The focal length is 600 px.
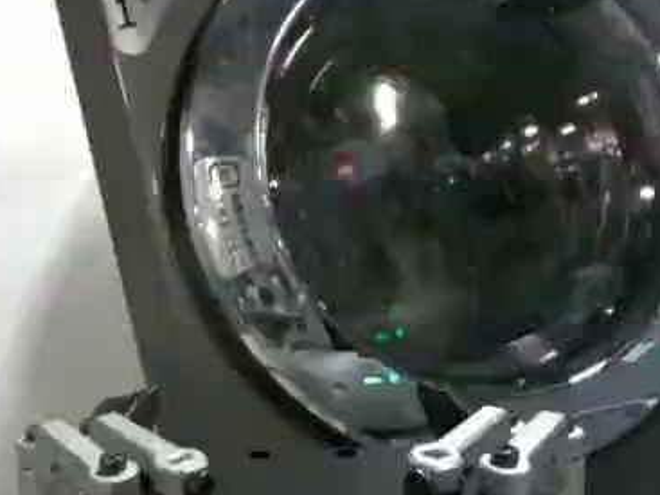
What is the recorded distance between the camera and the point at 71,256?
47.89 inches

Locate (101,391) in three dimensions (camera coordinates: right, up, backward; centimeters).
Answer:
(-47.4, -29.8, -118.1)

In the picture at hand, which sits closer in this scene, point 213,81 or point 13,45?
point 213,81

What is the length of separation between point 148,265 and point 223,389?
5.31 inches

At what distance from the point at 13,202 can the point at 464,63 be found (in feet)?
3.312

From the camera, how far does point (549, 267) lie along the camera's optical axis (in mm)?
638

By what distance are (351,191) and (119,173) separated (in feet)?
0.761

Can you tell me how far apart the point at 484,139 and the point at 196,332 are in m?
0.358

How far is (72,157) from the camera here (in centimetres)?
125.4

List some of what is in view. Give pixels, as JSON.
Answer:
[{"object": "door", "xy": [464, 155]}]

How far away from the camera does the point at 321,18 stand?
57.9cm

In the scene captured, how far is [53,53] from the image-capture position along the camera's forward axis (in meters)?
1.288

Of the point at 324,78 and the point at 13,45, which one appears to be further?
the point at 13,45

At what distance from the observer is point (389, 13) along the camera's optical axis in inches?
23.68

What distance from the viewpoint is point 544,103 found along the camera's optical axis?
2.079 ft

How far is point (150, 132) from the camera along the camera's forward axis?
542 mm

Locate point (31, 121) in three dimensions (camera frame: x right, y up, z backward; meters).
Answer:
(-0.659, 0.279, -1.251)
